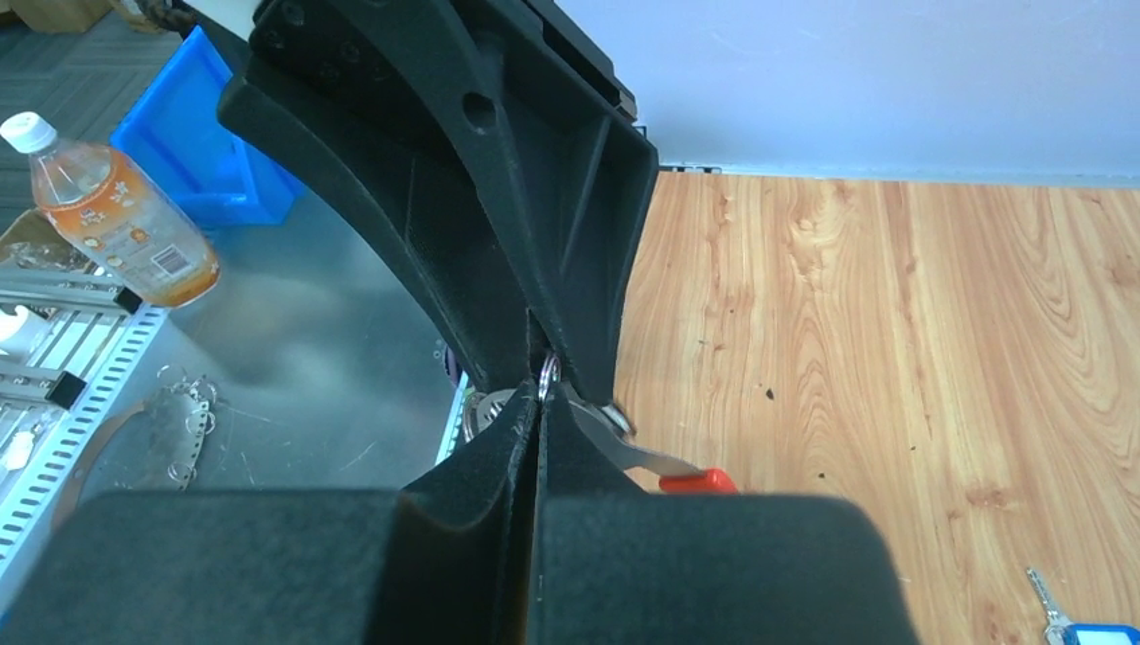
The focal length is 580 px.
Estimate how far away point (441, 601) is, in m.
0.045
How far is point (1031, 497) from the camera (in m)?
0.410
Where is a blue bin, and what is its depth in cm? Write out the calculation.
Pixel: (227, 202)
Edges: (152, 83), (288, 210)
Size in pixels = √((288 − 152)² + (210 − 83)²) = 186 px
Real size ≈ 19.4 cm
Depth = focal length × real size ÷ size in pixels = 580 × 19.4 ÷ 186 = 60.5 cm
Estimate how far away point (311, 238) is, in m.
0.634
